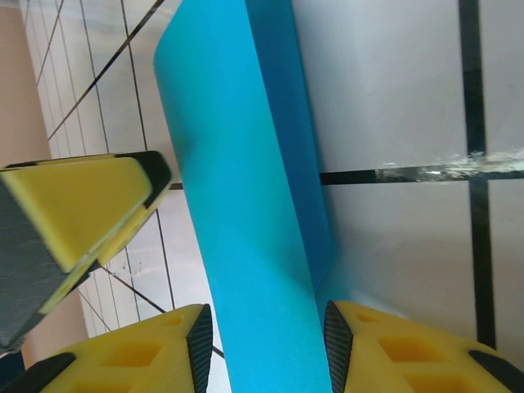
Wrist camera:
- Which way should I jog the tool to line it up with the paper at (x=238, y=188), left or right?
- Should be left.
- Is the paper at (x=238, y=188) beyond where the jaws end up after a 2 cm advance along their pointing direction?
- Yes.
